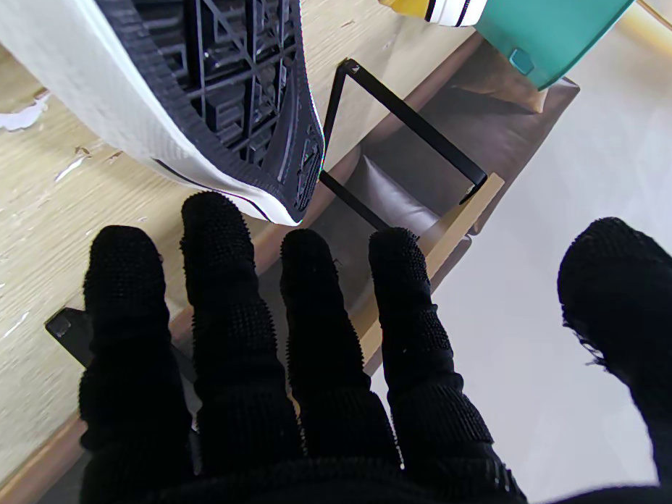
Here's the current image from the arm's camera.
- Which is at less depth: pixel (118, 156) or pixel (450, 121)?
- Pixel (118, 156)
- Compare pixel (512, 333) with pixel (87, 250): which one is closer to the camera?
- Pixel (87, 250)
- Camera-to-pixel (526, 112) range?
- 0.657 m
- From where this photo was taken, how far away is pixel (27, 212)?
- 0.163 m
